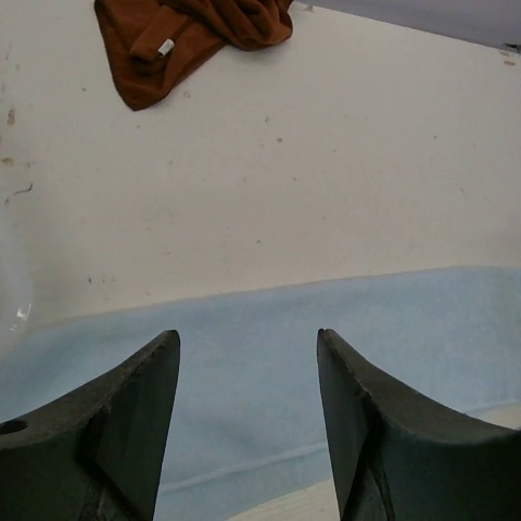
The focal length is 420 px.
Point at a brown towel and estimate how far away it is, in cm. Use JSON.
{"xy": [159, 40], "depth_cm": 41.0}
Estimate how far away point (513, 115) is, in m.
0.680
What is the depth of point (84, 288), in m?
0.340
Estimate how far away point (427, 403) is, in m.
0.083
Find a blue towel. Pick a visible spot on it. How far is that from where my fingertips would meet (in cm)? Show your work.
Where the fingertips would meet: pixel (249, 334), depth ≈ 14.8 cm
Blue towel: pixel (479, 337), depth ≈ 50.6 cm
Forward = object depth - fingertip depth = 50.6 - 14.8 = 35.8 cm
Right of the fingertips ≈ 25.6 cm
Down from the fingertips ≈ 6.3 cm
Distance = √(forward² + right² + down²) = √(35.8² + 25.6² + 6.3²) = 44.5 cm
